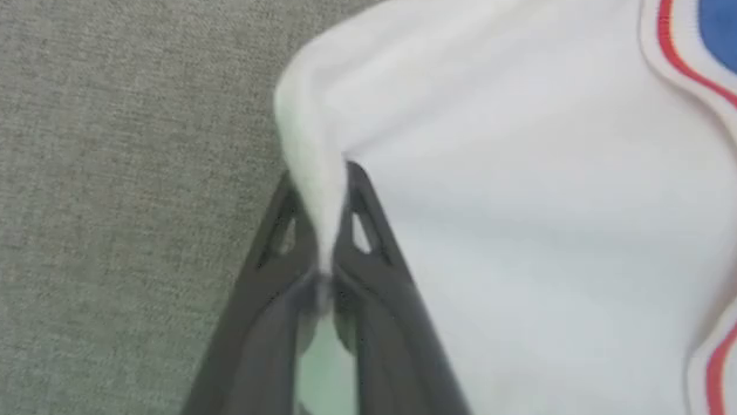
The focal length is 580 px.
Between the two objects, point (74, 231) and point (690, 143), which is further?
point (690, 143)

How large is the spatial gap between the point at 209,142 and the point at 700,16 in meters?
0.128

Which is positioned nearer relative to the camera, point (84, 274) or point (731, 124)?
point (84, 274)

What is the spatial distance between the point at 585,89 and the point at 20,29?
0.457ft

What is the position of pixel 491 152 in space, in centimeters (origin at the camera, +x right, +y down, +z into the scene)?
(2.8, -1.3, 13.7)

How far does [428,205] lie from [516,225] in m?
0.021

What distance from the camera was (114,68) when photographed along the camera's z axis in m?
0.130

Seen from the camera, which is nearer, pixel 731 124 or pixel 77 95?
pixel 77 95

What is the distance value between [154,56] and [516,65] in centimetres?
8.7

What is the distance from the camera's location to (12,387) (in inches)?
4.78

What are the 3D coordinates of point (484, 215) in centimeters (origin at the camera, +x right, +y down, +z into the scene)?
(2.6, 0.1, 13.6)

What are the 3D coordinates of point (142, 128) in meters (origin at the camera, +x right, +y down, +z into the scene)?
(-0.053, -0.019, 0.130)

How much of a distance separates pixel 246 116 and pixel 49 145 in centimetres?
4.7

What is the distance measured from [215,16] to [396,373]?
0.101 m

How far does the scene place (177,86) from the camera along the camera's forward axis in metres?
0.132

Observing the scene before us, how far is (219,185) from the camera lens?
13.1 centimetres

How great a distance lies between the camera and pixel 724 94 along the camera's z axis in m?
0.151

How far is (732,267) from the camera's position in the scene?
0.151 meters

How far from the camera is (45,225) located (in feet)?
0.409

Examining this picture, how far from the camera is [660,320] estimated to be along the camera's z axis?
14.8 cm

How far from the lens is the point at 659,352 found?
14.7 cm
